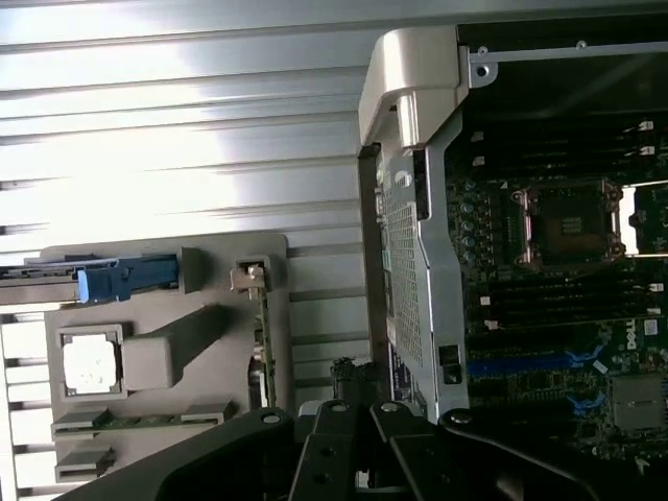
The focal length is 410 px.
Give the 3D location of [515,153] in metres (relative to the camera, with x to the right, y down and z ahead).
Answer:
(0.156, -0.087, 0.350)

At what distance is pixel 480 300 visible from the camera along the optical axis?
337mm

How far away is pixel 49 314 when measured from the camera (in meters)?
0.36

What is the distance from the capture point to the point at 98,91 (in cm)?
36.3

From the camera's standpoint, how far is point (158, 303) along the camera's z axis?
363 millimetres

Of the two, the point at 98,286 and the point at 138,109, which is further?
the point at 138,109

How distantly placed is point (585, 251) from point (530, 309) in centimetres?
6.9

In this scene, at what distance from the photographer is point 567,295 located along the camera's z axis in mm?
354

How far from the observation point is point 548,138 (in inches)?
13.79

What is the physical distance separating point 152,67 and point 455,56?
0.28m

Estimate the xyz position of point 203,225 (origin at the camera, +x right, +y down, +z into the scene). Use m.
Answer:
(-0.116, -0.027, 0.368)

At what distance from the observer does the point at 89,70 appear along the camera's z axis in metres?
0.36

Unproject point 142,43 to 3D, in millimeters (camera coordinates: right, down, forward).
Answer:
(-169, -189, 362)

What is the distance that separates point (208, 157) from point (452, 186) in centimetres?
21.6

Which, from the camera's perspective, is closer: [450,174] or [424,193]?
[424,193]

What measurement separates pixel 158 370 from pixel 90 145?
0.809 ft

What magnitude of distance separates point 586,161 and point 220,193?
0.32 m

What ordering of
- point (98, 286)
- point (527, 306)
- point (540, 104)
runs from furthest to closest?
point (527, 306) > point (540, 104) > point (98, 286)

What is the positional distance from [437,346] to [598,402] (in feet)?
0.79

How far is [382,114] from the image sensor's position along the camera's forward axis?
239mm

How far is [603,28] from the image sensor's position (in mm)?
202

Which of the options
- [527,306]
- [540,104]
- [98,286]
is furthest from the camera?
[527,306]
